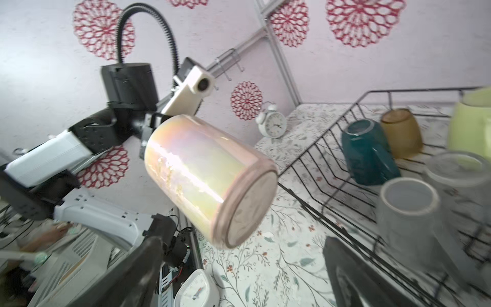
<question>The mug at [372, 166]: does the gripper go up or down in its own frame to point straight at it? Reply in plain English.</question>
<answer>It's down.</answer>
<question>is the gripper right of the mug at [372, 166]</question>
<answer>no</answer>
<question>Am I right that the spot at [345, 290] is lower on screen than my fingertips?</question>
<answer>Yes.</answer>
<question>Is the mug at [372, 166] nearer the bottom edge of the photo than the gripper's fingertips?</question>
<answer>No.</answer>
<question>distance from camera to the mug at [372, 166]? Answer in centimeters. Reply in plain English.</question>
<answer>About 33.4 centimeters.</answer>
